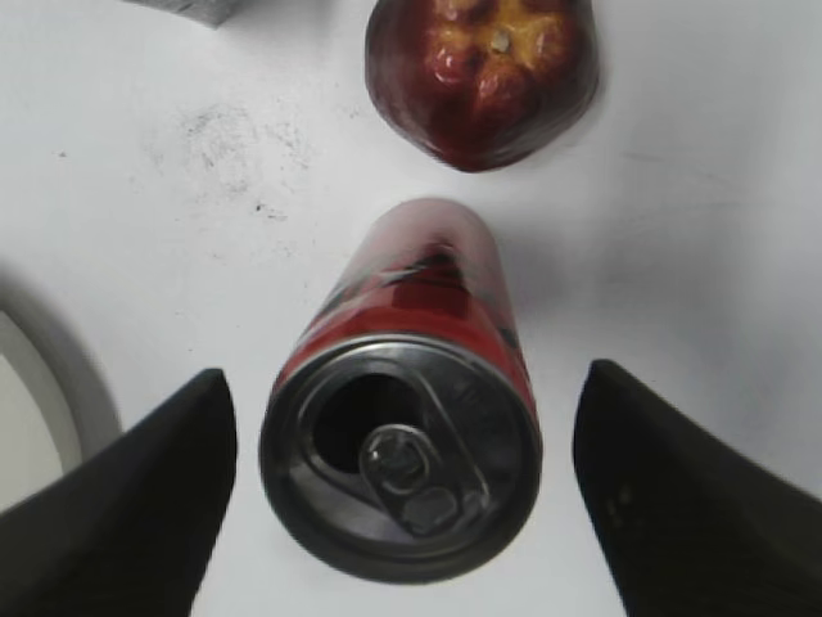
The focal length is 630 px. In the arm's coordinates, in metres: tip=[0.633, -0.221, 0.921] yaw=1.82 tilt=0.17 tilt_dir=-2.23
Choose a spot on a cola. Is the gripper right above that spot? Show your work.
Cola: at (405, 444)
Going straight down, the gripper lands at: (407, 417)
Offset right in the picture ~ -0.001 m
Offset up in the picture ~ -0.003 m
Picture right, in the arm's axes = (cos(yaw), sin(yaw)) = (cos(1.82), sin(1.82)) = (-0.247, 0.969)
Picture up, in the arm's axes = (-sin(yaw), cos(yaw)) = (-0.969, -0.247)
Move = offset right * picture right + offset up * picture up = -0.001 * (-0.247, 0.969) + (-0.003) * (-0.969, -0.247) = (0.003, 0.000) m
Goal = tip + move = (0.633, -0.221) + (0.003, 0.000) = (0.636, -0.221) m
Distance to move = sqrt(0.003**2 + 0.000**2) = 0.003 m
Lined up (within 0.02 m)? 0.003 < 0.02, so yes
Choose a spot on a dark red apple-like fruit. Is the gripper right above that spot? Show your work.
Dark red apple-like fruit: at (482, 71)
Going straight down, the gripper lands at: (407, 417)
Offset right in the picture ~ 0.013 m
Offset up in the picture ~ 0.065 m
Picture right, in the arm's axes = (cos(yaw), sin(yaw)) = (cos(1.82), sin(1.82)) = (-0.247, 0.969)
Picture up, in the arm's axes = (-sin(yaw), cos(yaw)) = (-0.969, -0.247)
Move = offset right * picture right + offset up * picture up = 0.013 * (-0.247, 0.969) + 0.065 * (-0.969, -0.247) = (-0.066, -0.003) m
Goal = tip + move = (0.633, -0.221) + (-0.066, -0.003) = (0.567, -0.224) m
Distance to move = sqrt((-0.066)**2 + (-0.003)**2) = 0.066 m
Lined up (within 0.02 m)? 0.066 >= 0.02, so no
